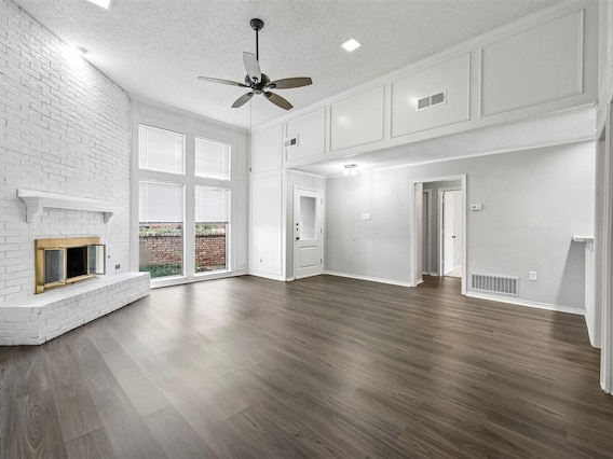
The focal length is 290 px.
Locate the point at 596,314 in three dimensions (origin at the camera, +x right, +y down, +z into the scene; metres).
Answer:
(2.82, 0.83, 2.83)

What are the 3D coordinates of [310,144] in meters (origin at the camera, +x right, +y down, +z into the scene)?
(0.07, -1.67, 5.67)

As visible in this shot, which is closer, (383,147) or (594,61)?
(594,61)

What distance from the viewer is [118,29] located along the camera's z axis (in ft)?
11.5

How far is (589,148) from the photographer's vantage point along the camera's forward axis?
4.02 m

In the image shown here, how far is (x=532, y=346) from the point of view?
294 centimetres

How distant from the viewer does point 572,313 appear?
407 cm

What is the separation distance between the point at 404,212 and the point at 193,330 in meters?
4.47

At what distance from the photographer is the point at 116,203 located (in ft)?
16.2

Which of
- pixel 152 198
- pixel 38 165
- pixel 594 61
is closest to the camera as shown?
pixel 594 61

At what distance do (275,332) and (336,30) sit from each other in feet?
12.1

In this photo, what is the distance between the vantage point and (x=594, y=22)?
116 inches

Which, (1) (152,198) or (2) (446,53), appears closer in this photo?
(2) (446,53)

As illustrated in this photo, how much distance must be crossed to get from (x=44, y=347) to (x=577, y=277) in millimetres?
6588

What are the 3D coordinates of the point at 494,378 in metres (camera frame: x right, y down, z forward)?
(1.51, 1.20, 2.32)

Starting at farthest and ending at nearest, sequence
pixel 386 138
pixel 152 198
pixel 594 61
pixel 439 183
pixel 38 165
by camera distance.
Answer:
pixel 439 183
pixel 152 198
pixel 386 138
pixel 38 165
pixel 594 61

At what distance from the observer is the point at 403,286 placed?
5847 millimetres

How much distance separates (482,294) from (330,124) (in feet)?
13.1

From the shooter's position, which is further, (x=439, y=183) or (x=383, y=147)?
(x=439, y=183)

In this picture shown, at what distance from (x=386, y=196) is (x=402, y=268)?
1562 mm

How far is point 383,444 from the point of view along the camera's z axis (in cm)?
162

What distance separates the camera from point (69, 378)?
2.27 meters

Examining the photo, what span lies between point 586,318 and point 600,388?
2022 millimetres
